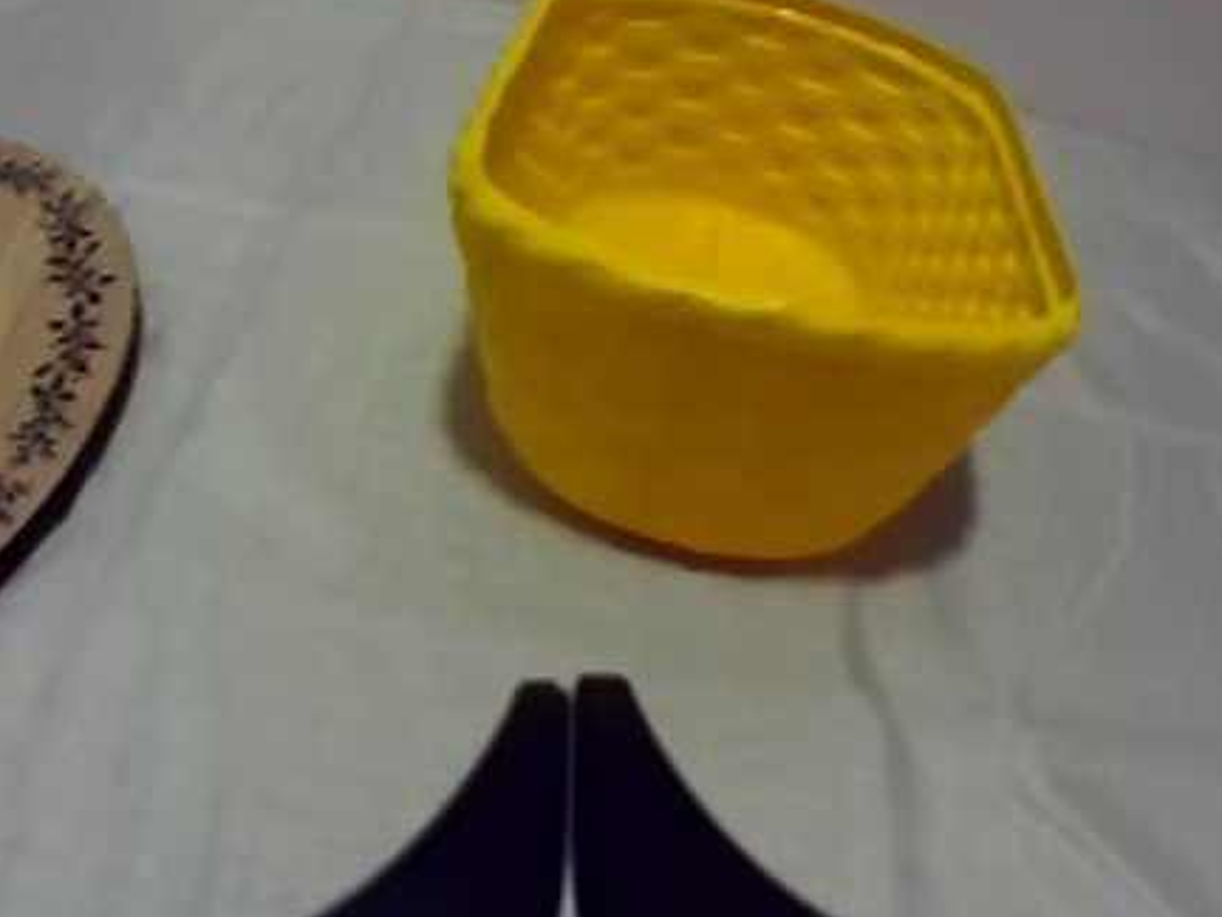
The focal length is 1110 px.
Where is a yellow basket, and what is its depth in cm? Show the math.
Position in the image: (666, 369)
Endpoints: (460, 147), (1012, 389)
Apparent size = sqrt((1012 - 460)^2 + (389 - 147)^2) = 603 px
Actual size ≈ 16.0 cm
Depth = focal length * actual size / apparent size = 1110 * 16.0 / 603 = 29.5 cm
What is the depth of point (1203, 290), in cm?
51.3
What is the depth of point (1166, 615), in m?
0.35
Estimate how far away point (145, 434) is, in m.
0.33
